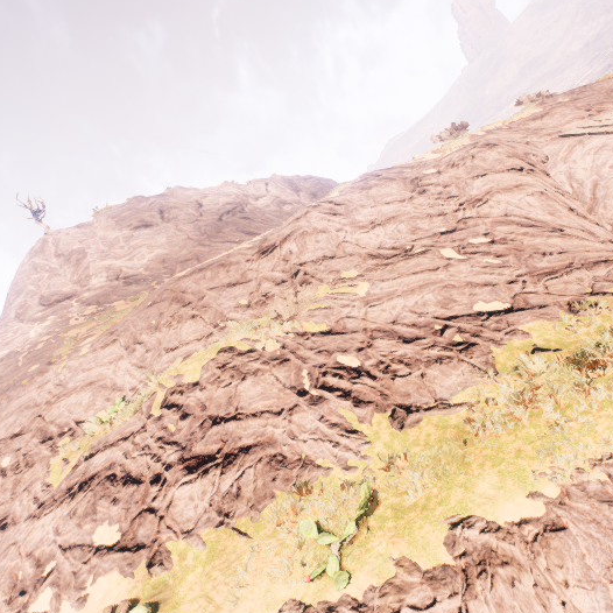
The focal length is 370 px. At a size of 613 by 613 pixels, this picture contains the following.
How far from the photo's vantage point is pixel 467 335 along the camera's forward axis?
19.2 ft

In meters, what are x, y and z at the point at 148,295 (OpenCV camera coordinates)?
(-5.69, -0.44, 13.96)

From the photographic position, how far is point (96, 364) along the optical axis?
37.5 feet

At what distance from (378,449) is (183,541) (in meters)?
2.69

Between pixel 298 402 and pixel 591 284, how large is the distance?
199 inches

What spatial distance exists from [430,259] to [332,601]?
6549 millimetres

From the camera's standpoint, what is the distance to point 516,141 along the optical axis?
10788 millimetres

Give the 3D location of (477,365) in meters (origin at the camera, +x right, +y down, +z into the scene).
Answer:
(2.51, 0.85, 5.35)

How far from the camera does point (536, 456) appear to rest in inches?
132

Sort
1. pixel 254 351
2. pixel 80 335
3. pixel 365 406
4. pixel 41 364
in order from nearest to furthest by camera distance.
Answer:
pixel 365 406 < pixel 254 351 < pixel 41 364 < pixel 80 335

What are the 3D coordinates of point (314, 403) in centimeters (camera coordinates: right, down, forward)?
(14, 149, 582)

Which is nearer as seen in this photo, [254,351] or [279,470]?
[279,470]

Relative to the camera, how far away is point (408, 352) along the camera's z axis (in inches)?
236

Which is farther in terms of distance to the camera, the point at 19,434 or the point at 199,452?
the point at 19,434

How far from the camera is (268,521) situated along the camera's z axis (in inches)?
180

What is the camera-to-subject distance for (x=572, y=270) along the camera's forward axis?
618cm

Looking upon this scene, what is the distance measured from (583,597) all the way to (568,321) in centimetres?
384

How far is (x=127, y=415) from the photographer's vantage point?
788 centimetres

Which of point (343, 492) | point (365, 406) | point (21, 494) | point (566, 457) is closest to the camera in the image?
point (566, 457)

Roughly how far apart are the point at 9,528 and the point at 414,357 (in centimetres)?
782

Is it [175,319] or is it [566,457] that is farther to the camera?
[175,319]

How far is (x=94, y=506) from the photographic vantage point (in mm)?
6102

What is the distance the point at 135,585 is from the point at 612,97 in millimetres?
17550
